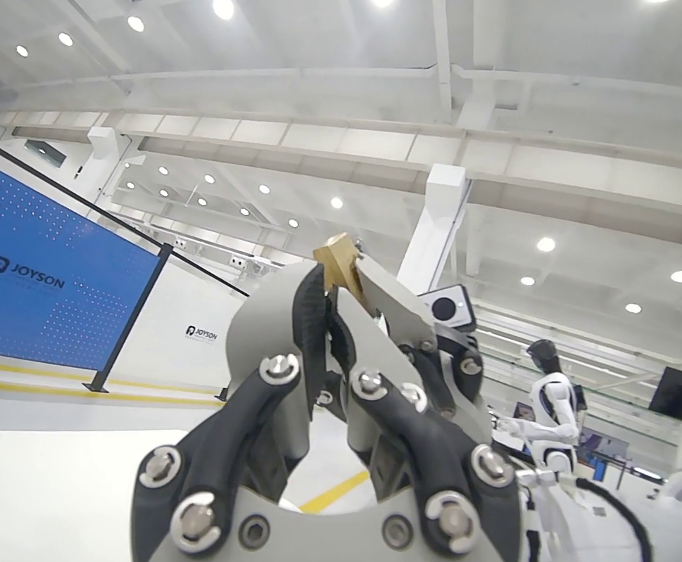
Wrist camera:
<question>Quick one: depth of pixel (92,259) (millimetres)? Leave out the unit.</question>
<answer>2043</answer>
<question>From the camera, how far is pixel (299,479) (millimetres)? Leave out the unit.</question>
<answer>2279</answer>
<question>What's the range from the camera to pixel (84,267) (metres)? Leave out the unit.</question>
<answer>2.004</answer>
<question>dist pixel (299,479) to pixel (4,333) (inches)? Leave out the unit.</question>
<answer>78.1</answer>
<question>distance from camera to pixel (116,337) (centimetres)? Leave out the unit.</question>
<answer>230.6</answer>
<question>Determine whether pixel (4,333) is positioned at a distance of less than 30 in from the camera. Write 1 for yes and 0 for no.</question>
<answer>0</answer>
